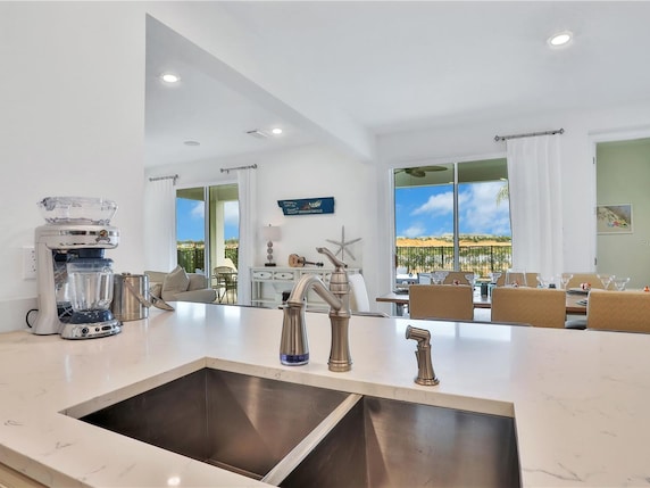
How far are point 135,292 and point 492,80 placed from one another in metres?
3.44

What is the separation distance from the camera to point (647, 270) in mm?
5772

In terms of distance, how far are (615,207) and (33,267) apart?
7.23 meters

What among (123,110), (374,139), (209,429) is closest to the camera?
(209,429)

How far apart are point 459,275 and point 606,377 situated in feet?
10.7

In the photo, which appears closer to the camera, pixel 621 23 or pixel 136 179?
pixel 136 179

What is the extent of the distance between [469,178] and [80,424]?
5.05 meters

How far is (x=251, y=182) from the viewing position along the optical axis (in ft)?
19.8

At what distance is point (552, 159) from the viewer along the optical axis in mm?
4305

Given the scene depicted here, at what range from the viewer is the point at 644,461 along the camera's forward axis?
1.71ft

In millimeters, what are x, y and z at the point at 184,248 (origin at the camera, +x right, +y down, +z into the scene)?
(-2534, 82, 6869)

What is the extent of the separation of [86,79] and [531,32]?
2.81 m

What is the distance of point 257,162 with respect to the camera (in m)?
6.06

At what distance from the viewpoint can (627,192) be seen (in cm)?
591

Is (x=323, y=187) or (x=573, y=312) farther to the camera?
(x=323, y=187)

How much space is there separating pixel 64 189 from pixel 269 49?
1912 mm

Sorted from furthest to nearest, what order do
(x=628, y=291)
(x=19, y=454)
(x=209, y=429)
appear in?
(x=628, y=291)
(x=209, y=429)
(x=19, y=454)

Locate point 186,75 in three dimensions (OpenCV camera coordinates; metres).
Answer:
(-1.16, -1.42, 3.21)

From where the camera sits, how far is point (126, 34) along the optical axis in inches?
64.3

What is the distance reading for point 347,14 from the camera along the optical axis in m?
2.45

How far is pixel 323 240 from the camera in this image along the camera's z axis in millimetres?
5547

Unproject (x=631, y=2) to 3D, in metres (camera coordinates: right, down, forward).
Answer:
(1.90, -1.49, 2.41)
